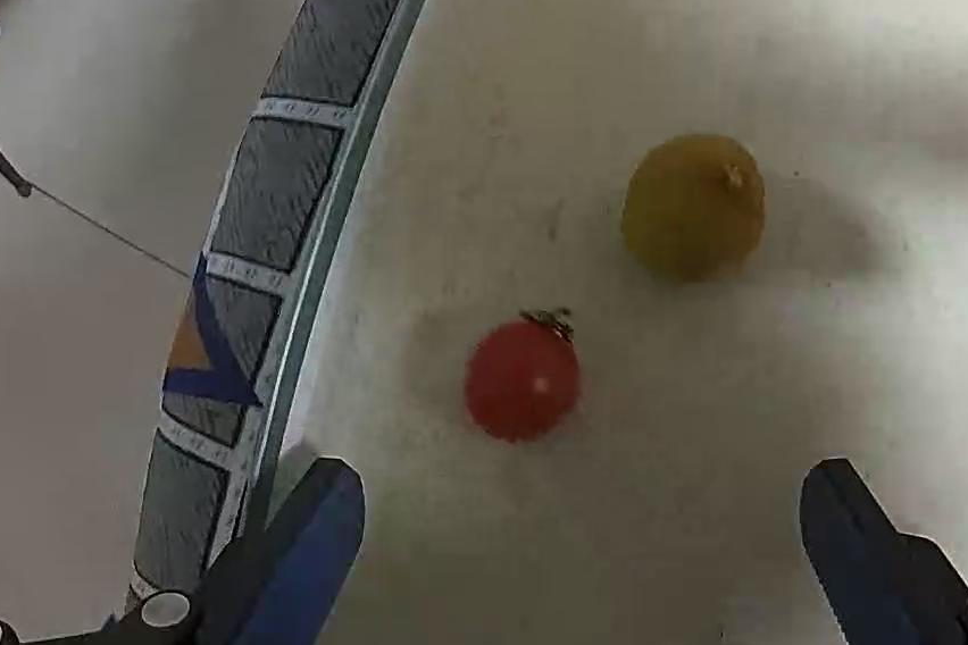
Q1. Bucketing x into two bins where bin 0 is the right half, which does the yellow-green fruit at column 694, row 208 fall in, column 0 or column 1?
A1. Column 0

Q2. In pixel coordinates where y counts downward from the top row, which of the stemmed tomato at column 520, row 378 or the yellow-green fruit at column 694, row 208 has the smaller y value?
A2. The yellow-green fruit

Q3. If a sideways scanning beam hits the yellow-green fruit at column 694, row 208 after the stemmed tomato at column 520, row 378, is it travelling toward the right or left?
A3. Right

